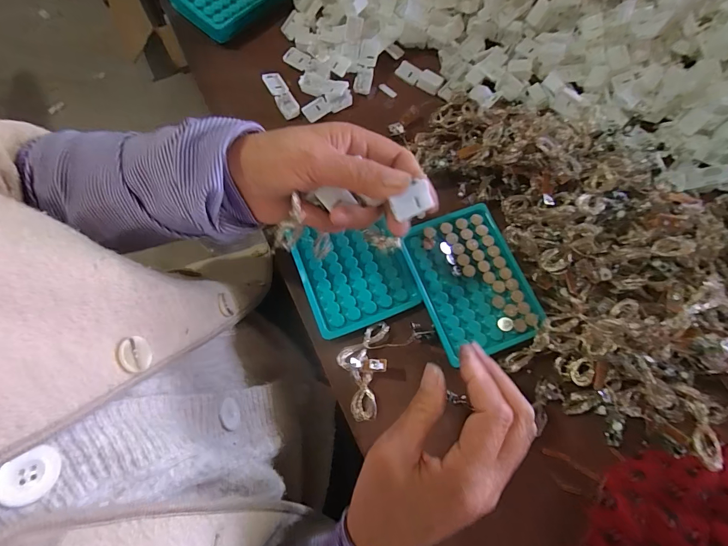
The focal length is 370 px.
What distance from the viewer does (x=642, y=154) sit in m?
0.369

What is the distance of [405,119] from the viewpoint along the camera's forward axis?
0.399m

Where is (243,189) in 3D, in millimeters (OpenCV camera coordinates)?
(-83, -57, 252)

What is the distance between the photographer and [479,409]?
0.213 meters

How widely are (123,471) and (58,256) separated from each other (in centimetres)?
12.5

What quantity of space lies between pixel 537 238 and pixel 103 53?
197.8 cm

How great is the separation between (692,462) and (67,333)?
441mm

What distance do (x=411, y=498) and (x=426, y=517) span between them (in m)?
0.012

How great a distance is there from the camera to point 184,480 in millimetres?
224

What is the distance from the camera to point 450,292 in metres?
0.334

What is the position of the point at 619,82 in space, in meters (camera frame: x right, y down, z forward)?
(0.277, -0.206, 0.398)

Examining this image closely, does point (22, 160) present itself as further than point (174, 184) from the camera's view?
Yes

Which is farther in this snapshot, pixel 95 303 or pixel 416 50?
pixel 416 50

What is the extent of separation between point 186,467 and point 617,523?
31.7 cm

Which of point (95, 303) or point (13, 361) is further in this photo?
point (95, 303)

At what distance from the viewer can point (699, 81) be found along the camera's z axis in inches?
15.01

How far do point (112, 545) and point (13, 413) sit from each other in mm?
78

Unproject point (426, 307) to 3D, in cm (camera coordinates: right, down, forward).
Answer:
(5.7, 3.2, 33.5)

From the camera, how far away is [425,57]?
439 mm

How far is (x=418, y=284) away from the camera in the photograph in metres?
0.337

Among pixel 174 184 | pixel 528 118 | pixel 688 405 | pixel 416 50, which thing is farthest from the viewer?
pixel 416 50

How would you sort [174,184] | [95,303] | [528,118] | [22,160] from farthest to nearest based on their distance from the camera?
1. [528,118]
2. [22,160]
3. [174,184]
4. [95,303]

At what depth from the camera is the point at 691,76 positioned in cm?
38.7
